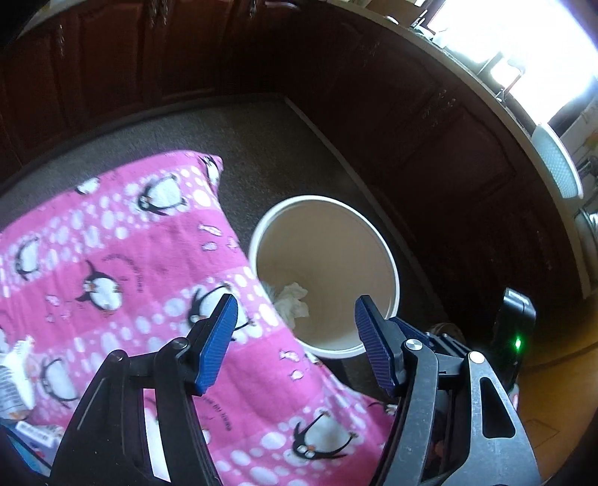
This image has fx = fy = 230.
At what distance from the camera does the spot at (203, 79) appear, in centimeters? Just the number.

87.6

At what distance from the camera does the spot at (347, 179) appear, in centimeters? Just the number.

115.0

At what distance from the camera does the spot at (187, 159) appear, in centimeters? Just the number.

25.0

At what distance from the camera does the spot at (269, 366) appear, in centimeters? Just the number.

17.5

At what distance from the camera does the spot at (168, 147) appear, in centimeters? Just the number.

87.6

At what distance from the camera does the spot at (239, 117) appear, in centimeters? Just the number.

111.2

